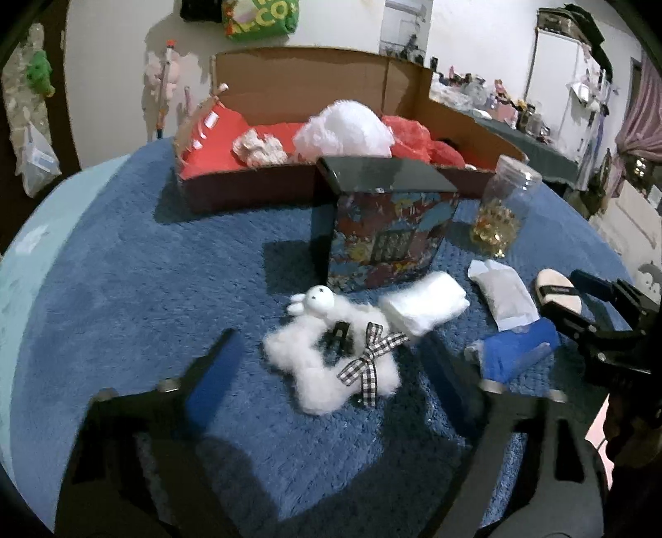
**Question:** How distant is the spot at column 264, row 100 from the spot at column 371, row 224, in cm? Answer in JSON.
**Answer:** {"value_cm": 34.3}

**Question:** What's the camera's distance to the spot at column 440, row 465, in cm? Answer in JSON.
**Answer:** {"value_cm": 7.5}

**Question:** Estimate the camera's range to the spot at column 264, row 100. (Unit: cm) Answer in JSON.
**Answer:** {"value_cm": 32.9}

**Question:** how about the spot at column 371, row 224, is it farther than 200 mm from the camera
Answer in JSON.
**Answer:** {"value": false}

